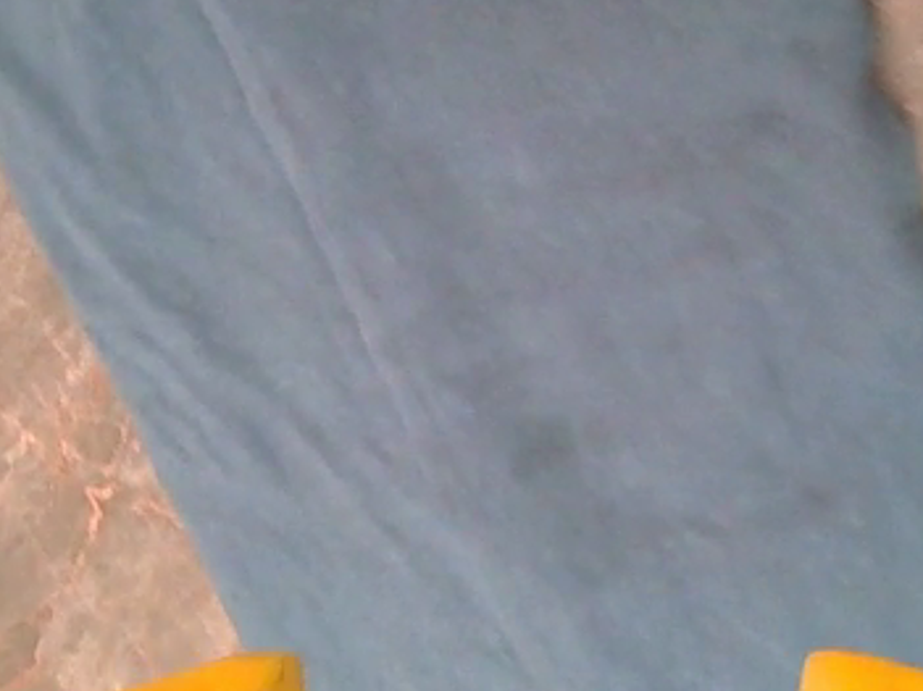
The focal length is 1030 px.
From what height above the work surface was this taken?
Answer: Approximately 0.18 m.
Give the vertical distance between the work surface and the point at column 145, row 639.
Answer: Approximately 0.00 m.
